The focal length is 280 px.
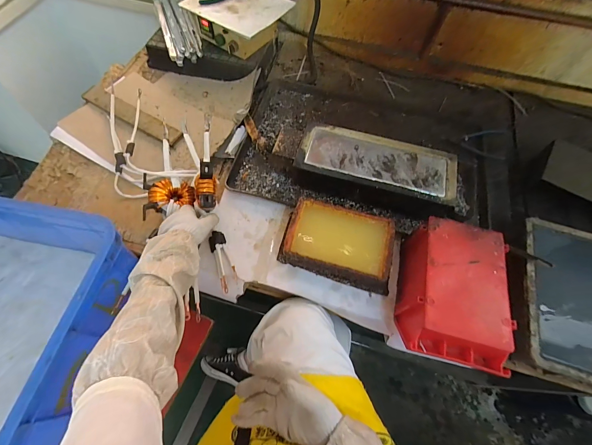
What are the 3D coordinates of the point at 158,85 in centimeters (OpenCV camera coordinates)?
(-41.2, -40.7, 84.9)

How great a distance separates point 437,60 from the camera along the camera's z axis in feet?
2.862

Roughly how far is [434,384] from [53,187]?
1476 millimetres

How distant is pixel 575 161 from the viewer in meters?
0.721

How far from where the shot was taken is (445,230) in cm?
51.5

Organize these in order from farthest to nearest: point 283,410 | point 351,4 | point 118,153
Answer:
1. point 351,4
2. point 118,153
3. point 283,410

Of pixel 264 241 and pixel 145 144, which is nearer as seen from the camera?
pixel 264 241

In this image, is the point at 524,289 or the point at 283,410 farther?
the point at 524,289

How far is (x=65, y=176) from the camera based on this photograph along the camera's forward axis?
0.682m

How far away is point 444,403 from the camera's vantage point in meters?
1.177

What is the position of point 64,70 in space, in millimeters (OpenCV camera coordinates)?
(-924, -605, 1129)

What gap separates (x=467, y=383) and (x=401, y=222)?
100.9cm

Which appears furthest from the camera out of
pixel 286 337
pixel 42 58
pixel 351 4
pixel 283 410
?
pixel 42 58

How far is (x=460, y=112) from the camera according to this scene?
2.690 ft

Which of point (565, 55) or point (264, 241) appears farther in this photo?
point (565, 55)

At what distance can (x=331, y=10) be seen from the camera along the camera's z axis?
862 millimetres

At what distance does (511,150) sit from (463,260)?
1.595 feet

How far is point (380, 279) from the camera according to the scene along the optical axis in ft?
1.698

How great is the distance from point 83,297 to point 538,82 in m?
1.218

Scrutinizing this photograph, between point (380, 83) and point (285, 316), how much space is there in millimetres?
750

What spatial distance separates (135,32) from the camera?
123.1cm

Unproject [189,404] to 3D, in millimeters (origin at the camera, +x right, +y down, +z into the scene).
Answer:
(-341, 579, 892)

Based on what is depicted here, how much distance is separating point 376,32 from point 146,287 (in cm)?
93.1
